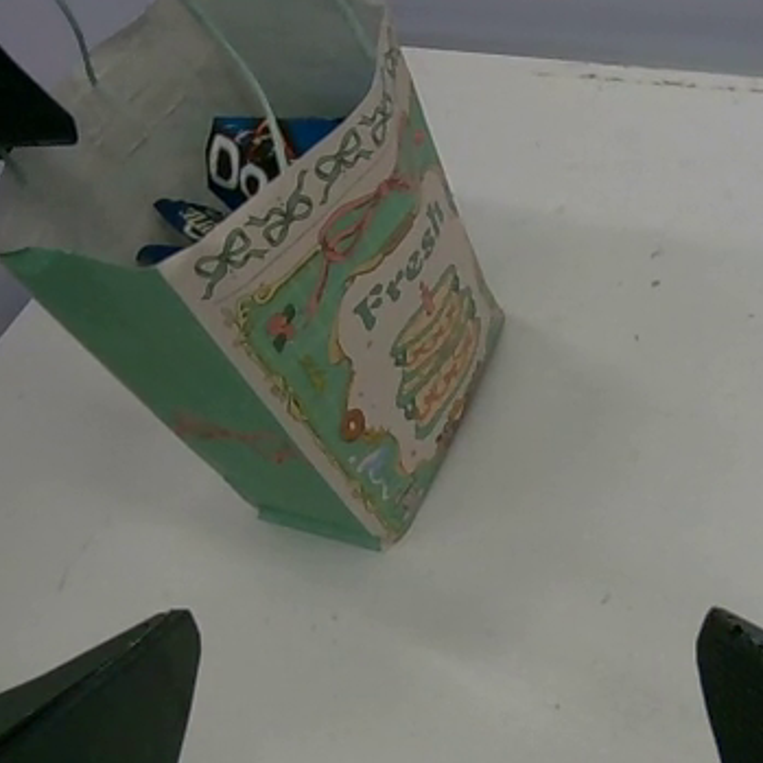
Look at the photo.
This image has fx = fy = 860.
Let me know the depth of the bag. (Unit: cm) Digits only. 42
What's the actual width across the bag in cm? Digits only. 29
